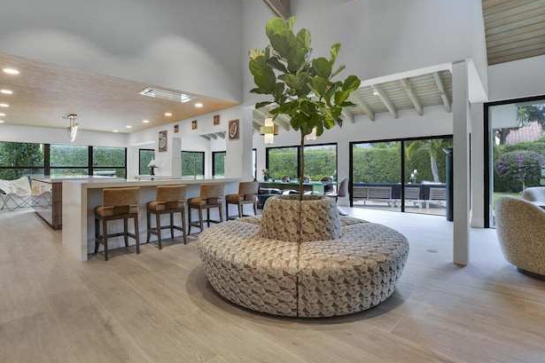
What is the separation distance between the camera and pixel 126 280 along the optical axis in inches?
115

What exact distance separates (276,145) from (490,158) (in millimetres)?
6854

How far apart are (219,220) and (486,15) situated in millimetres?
5610

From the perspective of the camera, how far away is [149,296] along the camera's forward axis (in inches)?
99.7

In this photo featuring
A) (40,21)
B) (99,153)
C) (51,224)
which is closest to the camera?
(40,21)

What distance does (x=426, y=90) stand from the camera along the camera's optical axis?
7016 mm

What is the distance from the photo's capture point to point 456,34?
3.51 m

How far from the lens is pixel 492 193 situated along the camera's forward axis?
18.7 ft

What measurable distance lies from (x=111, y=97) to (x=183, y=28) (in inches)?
74.7

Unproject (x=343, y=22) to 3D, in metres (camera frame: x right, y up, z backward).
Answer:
(1.13, 2.52, -4.57)

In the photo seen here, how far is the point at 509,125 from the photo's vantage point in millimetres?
5422

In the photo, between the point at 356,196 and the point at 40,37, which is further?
the point at 356,196

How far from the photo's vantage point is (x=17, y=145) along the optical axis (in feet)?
27.9

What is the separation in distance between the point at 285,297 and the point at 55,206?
5347mm

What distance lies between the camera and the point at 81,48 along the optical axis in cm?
399

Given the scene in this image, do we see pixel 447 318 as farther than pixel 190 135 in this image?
No

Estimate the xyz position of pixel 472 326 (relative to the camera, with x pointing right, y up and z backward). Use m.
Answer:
(1.42, -1.03, -2.07)

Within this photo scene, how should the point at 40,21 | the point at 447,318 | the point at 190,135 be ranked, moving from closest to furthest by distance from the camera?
the point at 447,318 → the point at 40,21 → the point at 190,135

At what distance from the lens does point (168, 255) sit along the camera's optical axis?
3800 millimetres

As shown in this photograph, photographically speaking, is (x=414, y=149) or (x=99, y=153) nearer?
(x=414, y=149)

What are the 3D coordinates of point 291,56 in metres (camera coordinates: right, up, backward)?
(0.16, 1.07, -2.45)

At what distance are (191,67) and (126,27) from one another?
120 centimetres

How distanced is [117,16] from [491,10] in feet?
18.8
